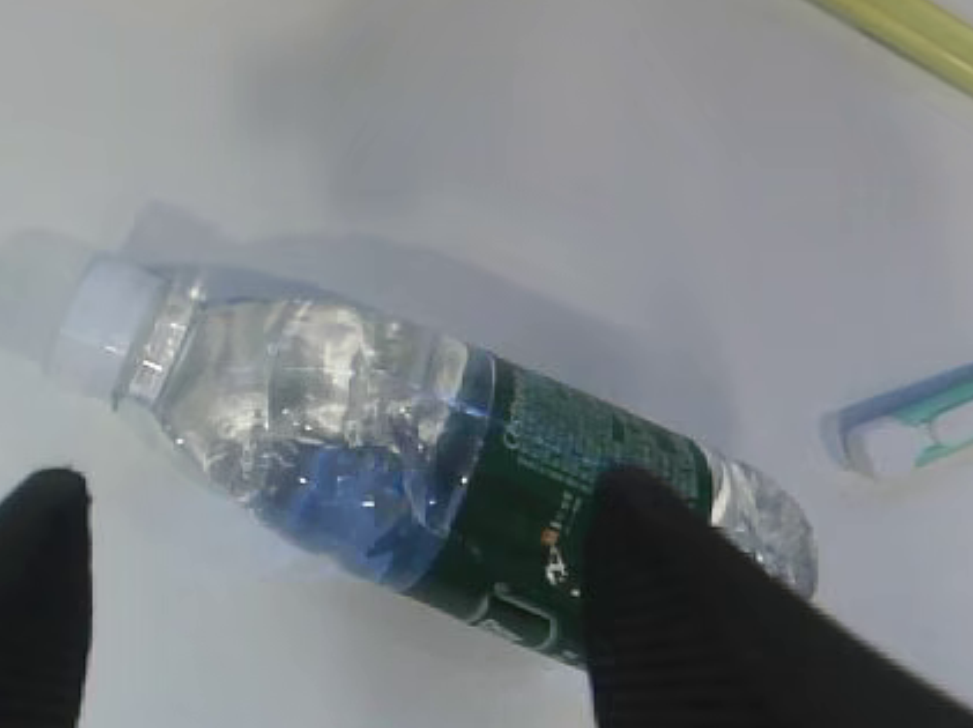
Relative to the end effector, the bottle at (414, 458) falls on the right.
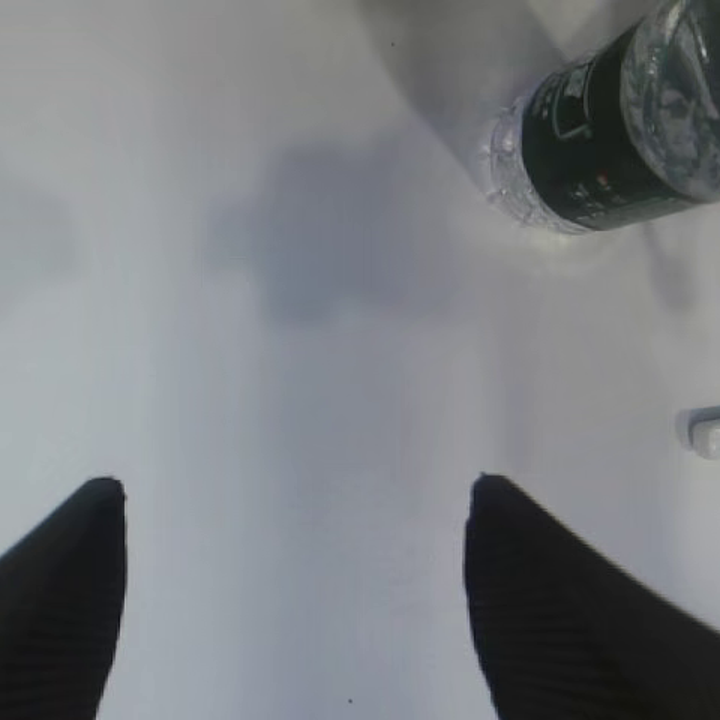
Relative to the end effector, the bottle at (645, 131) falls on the right.
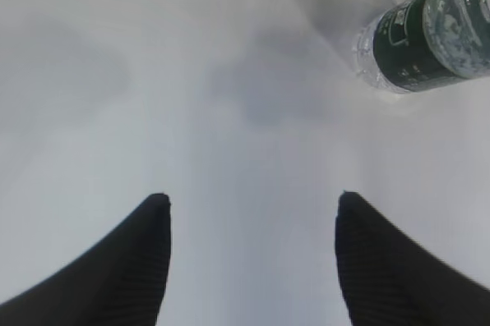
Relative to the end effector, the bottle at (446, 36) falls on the right.
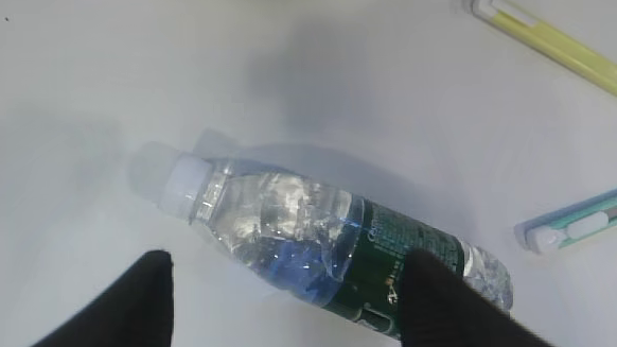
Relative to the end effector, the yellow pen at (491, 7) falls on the right.
